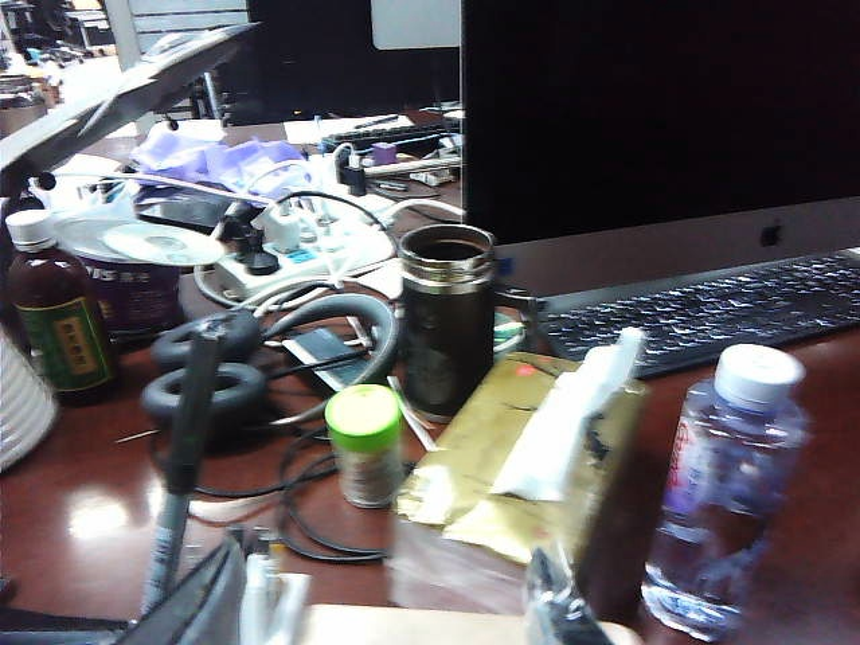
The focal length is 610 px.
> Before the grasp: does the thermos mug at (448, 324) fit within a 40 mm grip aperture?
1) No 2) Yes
1
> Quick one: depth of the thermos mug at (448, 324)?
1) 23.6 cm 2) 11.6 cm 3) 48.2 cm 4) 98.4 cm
3
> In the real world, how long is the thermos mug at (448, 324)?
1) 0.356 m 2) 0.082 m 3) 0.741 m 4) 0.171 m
4
